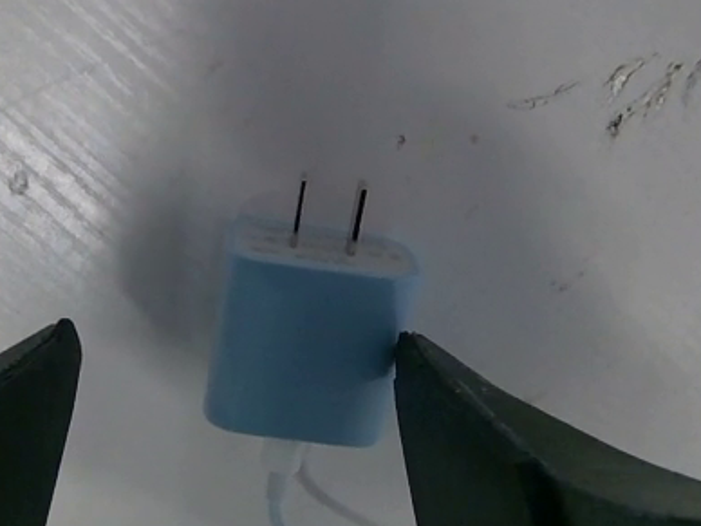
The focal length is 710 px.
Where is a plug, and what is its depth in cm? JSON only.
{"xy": [315, 300], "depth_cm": 14.3}
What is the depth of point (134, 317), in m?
0.175
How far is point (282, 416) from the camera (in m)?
0.153
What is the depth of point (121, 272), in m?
0.170
